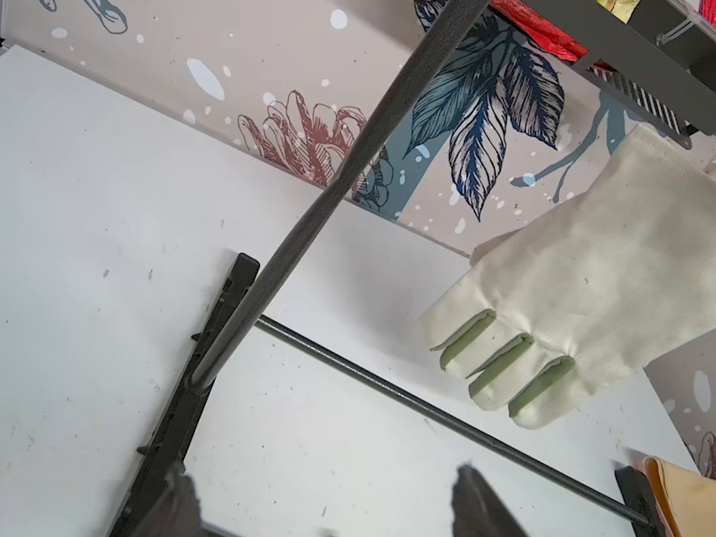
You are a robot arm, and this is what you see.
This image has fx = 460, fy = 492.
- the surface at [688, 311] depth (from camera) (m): 0.344
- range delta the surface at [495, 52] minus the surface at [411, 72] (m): 0.434
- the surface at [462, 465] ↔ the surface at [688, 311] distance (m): 0.266
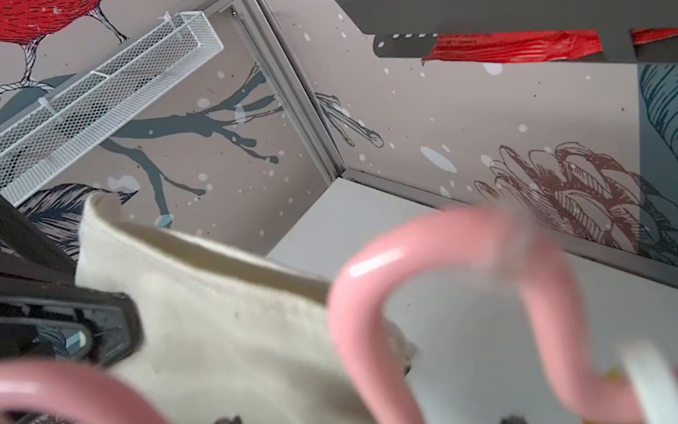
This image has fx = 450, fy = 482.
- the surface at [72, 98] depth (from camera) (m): 0.585
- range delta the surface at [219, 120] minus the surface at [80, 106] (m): 0.165
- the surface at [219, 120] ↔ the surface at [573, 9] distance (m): 0.631
